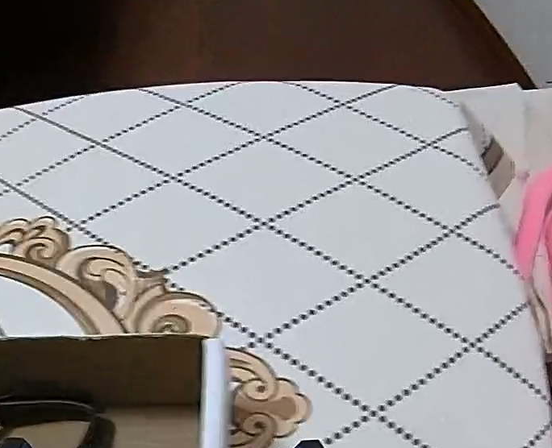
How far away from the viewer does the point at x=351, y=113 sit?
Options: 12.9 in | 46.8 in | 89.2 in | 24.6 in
12.9 in
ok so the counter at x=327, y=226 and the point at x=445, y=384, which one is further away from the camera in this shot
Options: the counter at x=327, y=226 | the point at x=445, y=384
the counter at x=327, y=226
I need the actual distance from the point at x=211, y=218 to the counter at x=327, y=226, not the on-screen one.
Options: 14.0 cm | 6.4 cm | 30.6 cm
6.4 cm
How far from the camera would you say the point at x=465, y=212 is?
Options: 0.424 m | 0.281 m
0.281 m
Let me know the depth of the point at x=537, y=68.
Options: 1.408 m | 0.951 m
0.951 m
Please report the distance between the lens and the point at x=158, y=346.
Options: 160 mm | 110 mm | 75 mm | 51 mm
160 mm
